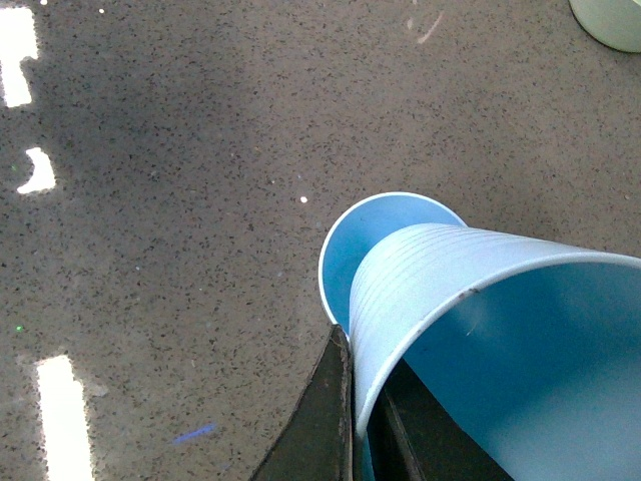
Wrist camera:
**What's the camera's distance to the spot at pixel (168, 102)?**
26.1 centimeters

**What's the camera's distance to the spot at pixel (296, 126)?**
27.1 centimeters

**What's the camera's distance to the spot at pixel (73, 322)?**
22.4 centimeters

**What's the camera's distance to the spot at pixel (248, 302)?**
24.1 centimeters

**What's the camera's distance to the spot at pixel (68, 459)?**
20.9 centimeters

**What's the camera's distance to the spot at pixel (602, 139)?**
30.9 centimeters

